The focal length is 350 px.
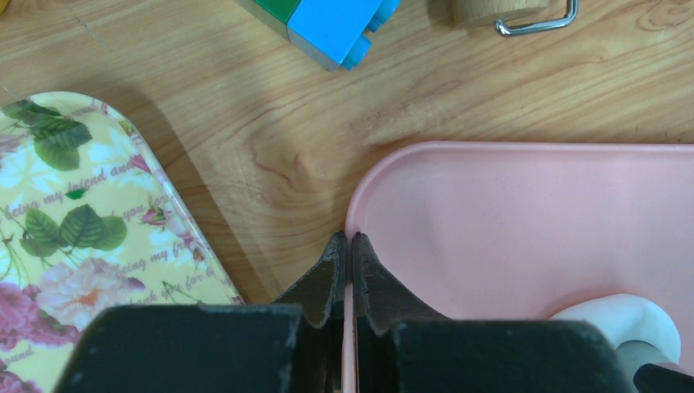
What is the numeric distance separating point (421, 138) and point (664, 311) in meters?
0.148

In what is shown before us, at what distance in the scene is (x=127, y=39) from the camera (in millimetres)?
123

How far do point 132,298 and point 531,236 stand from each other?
173 mm

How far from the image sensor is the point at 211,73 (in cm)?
12.9

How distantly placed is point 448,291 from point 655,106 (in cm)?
12.5

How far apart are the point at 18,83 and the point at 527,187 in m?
0.198

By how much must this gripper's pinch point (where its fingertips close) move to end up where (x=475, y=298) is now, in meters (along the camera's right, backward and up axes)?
(0.058, -0.013, -0.028)

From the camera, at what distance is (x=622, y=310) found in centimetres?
16.4

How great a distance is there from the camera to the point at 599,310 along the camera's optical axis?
164 mm

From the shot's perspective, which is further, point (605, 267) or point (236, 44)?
point (605, 267)

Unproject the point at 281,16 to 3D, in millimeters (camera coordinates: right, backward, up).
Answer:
(-21, -100, 52)

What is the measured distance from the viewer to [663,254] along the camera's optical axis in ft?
0.547

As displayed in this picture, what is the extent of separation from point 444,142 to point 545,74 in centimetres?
5.2

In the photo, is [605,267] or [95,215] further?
[605,267]

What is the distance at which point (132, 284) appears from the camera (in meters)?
0.142

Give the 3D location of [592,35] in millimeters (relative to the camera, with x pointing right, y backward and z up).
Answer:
(99, -145, 68)

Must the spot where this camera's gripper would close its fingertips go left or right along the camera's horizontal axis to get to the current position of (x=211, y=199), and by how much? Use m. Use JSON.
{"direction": "left", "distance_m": 0.055}

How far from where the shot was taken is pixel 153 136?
132 millimetres

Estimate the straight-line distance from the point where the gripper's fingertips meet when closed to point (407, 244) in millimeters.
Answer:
25

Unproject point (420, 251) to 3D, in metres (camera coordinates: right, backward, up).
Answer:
(0.029, -0.154, -0.023)

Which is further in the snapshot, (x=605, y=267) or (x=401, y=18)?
(x=605, y=267)

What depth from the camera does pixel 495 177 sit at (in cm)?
15.1

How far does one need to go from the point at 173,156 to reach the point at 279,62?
5.4cm

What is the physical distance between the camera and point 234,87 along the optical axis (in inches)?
5.18

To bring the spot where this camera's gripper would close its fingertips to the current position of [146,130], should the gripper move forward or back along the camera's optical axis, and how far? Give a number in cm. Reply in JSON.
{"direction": "back", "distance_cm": 1.8}
